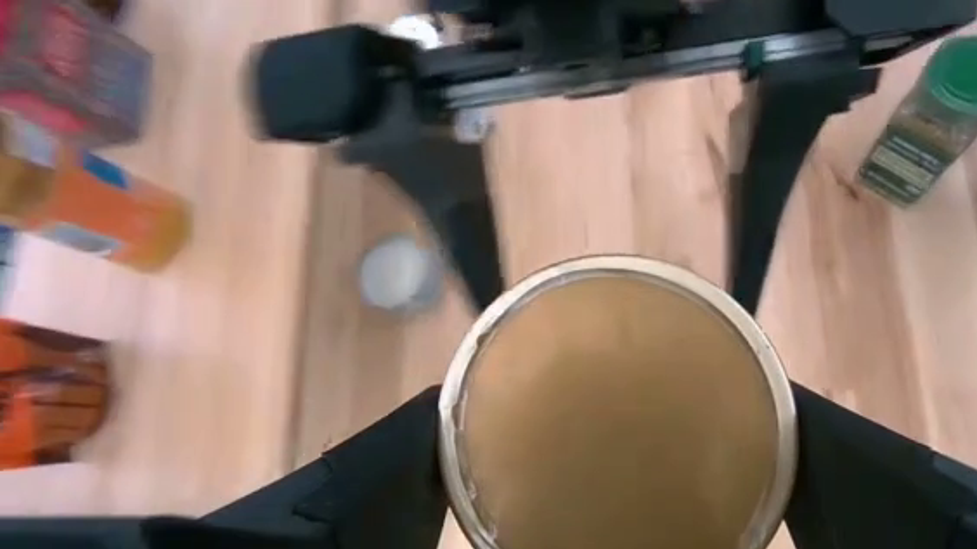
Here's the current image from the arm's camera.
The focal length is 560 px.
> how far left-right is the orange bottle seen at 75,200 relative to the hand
22.8 centimetres left
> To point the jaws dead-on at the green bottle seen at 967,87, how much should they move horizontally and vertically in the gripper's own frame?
19.4 centimetres right, 6.9 centimetres up
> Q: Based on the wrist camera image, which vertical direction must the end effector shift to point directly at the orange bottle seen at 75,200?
up
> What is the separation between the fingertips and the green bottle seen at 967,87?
29.0 centimetres
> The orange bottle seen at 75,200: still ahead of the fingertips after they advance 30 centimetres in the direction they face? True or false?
false
